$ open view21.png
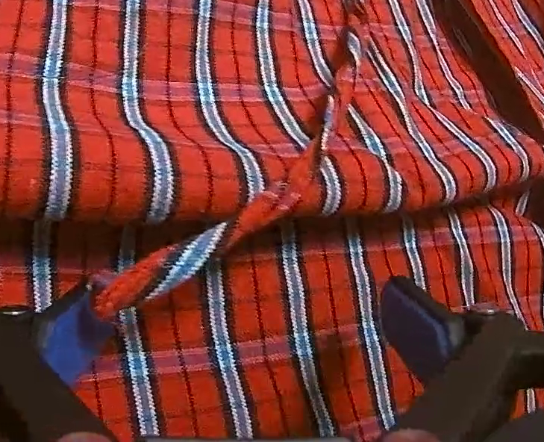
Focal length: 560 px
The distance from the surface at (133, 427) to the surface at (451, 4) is 25 centimetres.
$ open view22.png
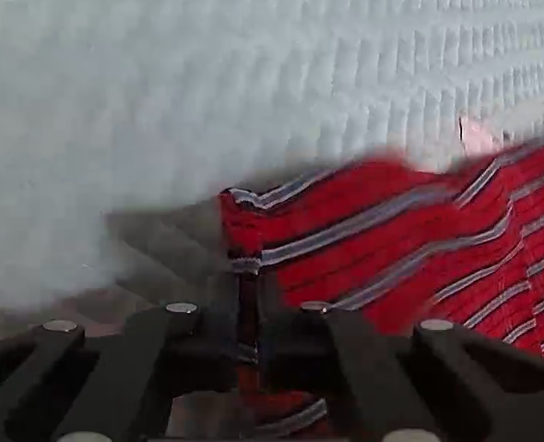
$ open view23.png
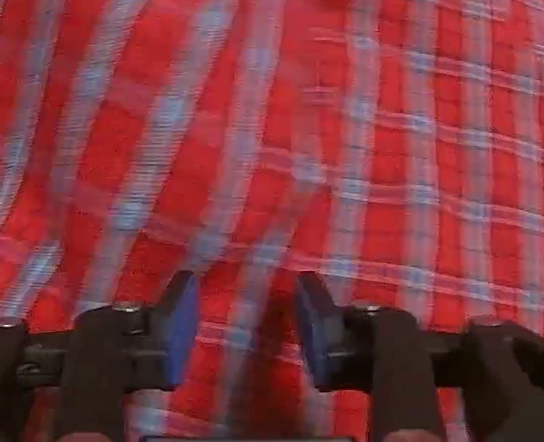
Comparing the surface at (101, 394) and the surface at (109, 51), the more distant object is the surface at (109, 51).
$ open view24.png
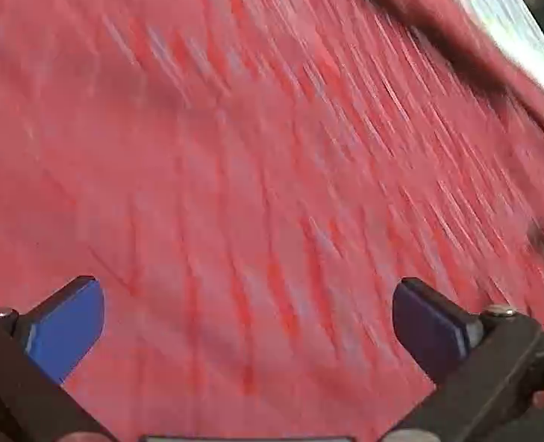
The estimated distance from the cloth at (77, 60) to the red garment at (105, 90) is 2 centimetres.
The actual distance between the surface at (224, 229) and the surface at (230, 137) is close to 6 centimetres.
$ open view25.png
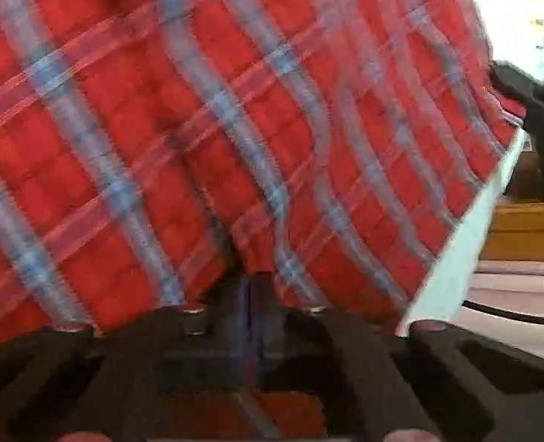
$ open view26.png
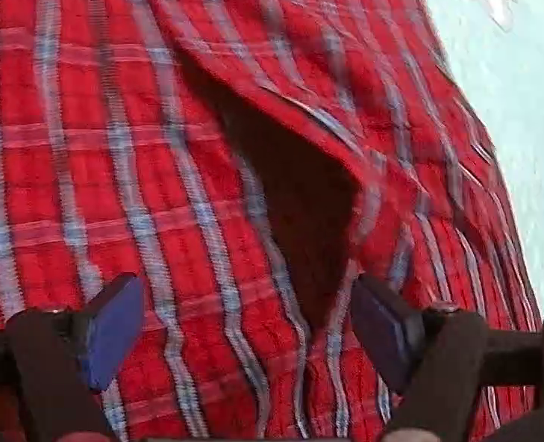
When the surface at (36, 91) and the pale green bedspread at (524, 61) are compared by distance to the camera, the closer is the surface at (36, 91).
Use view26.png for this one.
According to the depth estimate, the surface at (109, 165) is 18 centimetres from the camera.
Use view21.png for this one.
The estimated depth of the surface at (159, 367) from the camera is 15 centimetres.
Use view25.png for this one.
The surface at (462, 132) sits 27 centimetres from the camera.
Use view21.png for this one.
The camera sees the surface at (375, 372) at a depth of 18 centimetres.
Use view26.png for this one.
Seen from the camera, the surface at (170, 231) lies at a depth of 19 centimetres.
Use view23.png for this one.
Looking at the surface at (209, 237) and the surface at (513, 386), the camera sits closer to the surface at (513, 386).
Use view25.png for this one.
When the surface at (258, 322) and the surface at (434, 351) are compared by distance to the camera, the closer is the surface at (434, 351).
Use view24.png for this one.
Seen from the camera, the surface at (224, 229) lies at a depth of 29 centimetres.
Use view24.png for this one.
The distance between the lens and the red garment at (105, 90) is 28 centimetres.
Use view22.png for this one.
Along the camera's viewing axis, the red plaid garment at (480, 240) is 30 centimetres out.
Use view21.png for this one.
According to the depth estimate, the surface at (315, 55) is 21 centimetres from the camera.
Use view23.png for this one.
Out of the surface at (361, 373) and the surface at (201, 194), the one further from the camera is the surface at (201, 194).
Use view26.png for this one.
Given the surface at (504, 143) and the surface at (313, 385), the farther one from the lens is the surface at (504, 143).
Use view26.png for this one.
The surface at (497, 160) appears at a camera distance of 37 centimetres.
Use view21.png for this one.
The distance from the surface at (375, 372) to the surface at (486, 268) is 8 centimetres.
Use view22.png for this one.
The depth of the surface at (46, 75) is 20 centimetres.
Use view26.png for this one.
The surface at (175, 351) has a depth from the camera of 18 centimetres.
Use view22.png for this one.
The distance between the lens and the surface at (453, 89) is 38 centimetres.
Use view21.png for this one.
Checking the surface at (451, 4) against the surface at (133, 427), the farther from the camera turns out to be the surface at (451, 4).
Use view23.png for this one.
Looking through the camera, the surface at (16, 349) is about 8 centimetres away.
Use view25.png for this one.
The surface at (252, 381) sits 10 centimetres from the camera.
